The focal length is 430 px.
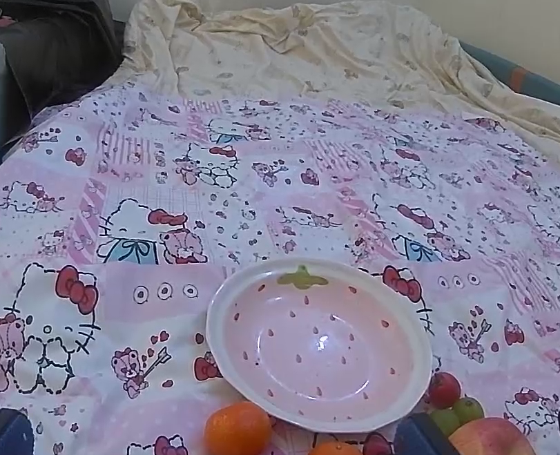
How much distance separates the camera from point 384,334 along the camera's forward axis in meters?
0.39

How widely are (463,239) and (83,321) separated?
46.4cm

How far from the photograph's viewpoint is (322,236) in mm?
487

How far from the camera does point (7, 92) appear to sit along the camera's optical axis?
1.731 ft

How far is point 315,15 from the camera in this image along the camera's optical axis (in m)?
1.43

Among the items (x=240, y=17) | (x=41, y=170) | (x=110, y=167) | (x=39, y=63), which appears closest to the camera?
(x=41, y=170)

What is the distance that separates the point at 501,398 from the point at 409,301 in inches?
5.48

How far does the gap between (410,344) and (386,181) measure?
12.73 inches

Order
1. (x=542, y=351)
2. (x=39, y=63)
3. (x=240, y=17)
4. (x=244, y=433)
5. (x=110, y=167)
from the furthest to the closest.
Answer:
(x=240, y=17) → (x=39, y=63) → (x=110, y=167) → (x=542, y=351) → (x=244, y=433)

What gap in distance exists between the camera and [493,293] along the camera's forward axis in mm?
441

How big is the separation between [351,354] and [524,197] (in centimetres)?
54.0

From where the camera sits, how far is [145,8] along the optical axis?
1.27m

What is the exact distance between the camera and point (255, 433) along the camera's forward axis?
24.4 cm

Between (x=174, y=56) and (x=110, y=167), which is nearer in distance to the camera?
(x=110, y=167)

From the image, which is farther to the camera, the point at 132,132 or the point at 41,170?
the point at 132,132

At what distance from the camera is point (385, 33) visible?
146.3 centimetres

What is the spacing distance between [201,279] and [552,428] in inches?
14.06

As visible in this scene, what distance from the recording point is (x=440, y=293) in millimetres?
436

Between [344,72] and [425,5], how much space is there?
0.70 m

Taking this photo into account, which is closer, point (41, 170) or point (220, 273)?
point (220, 273)

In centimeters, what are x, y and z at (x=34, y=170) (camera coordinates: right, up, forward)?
(-28.7, 7.8, 44.5)

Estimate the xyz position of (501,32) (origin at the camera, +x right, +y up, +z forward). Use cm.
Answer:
(82.7, 73.1, 129.0)

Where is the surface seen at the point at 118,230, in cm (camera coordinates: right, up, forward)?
(-17.1, -0.1, 43.1)
